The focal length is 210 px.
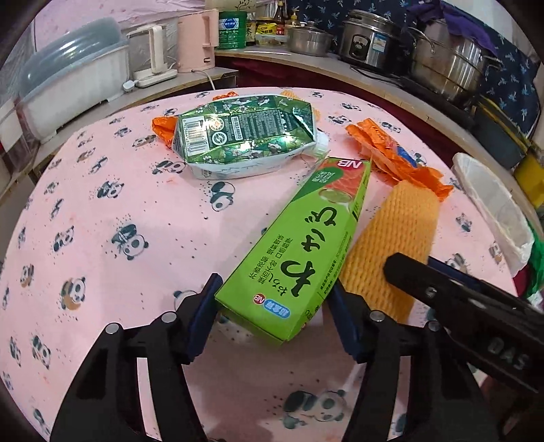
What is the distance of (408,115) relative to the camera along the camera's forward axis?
0.364 m

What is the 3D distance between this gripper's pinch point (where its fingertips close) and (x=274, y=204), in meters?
0.059

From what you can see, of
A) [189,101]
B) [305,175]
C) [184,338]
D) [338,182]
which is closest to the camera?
[184,338]

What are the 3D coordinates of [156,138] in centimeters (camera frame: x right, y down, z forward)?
(-14.9, -10.6, 22.5)

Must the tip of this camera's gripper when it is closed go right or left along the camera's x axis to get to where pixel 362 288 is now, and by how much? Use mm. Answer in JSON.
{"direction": "right", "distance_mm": 54}

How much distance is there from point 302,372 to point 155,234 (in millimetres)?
136

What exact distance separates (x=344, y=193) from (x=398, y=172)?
10.1 centimetres

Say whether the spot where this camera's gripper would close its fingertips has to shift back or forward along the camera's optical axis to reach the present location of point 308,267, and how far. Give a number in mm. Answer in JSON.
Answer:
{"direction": "back", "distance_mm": 30}

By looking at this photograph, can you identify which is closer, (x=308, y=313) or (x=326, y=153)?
(x=308, y=313)

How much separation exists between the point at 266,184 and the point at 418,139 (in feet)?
0.944

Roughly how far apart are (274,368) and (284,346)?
1.4cm

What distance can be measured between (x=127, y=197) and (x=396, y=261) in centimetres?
22.0

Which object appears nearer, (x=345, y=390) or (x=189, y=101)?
(x=345, y=390)

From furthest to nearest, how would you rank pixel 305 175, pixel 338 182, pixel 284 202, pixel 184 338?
1. pixel 305 175
2. pixel 284 202
3. pixel 338 182
4. pixel 184 338

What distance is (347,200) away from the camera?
0.128 metres

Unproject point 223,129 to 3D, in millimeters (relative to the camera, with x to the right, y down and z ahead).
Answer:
(-40, -75, 158)

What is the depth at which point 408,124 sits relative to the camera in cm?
38.6

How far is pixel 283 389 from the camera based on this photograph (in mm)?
84

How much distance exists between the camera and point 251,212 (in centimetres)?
15.9

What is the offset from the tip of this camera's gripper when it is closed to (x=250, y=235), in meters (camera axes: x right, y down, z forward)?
(-0.015, -0.024, 0.016)

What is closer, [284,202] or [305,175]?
[284,202]

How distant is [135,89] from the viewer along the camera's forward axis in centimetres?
46.1

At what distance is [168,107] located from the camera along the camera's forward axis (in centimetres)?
29.3

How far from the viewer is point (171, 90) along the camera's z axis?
451mm

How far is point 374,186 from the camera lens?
19.1cm

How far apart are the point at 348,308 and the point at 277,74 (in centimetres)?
68.8

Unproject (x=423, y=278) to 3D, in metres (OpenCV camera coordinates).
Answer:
(0.078, 0.030, 0.085)
